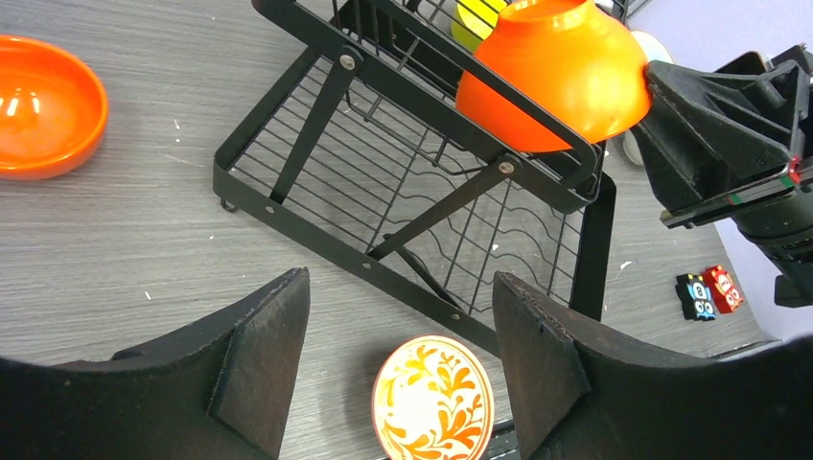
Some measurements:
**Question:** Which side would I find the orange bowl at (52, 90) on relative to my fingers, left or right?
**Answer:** Left.

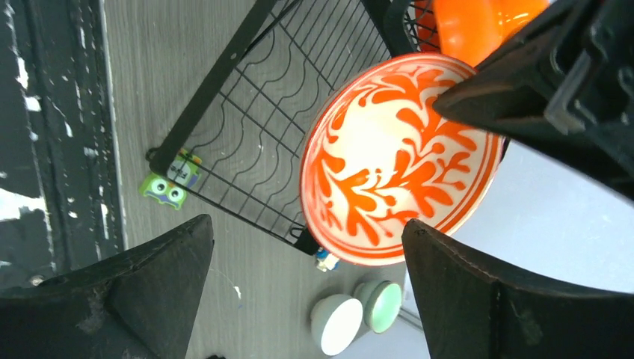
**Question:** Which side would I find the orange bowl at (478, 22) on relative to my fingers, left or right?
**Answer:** Right.

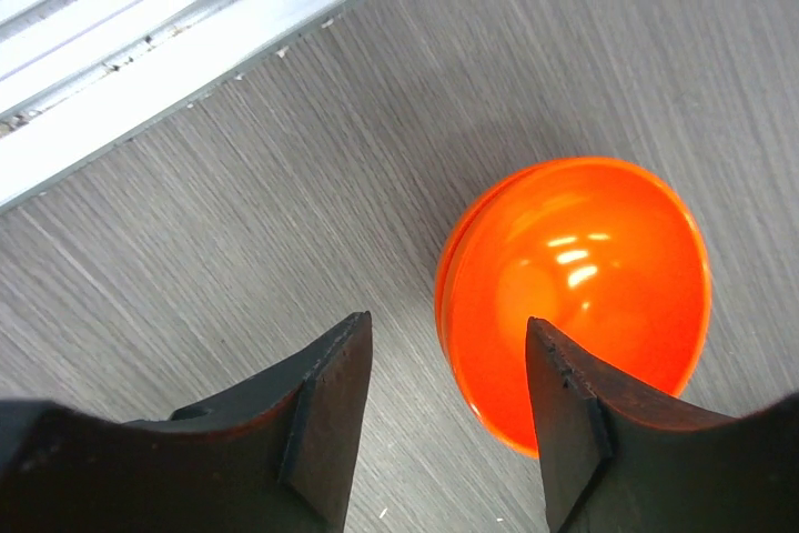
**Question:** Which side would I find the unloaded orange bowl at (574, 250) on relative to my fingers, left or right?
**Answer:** Right.

